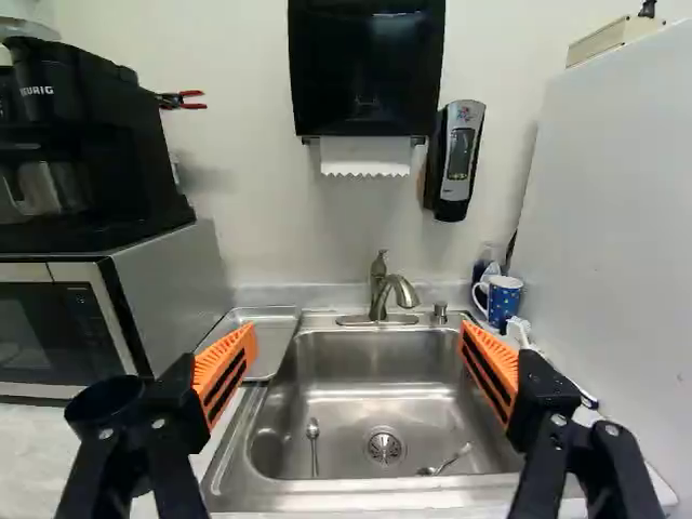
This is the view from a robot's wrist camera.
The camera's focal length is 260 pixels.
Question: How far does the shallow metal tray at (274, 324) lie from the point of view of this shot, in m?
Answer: 0.804 metres.

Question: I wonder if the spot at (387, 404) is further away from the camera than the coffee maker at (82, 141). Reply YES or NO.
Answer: YES.

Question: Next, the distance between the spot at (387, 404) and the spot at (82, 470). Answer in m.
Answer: 0.782 metres.

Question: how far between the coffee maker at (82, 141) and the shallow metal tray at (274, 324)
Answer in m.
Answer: 0.592 metres.

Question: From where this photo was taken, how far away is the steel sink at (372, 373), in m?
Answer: 0.810 metres.

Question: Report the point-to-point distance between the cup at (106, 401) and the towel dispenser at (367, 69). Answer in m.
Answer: 0.707 metres.

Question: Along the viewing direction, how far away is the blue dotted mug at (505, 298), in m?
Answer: 0.729 metres.

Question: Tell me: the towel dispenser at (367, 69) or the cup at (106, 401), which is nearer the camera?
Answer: The cup.

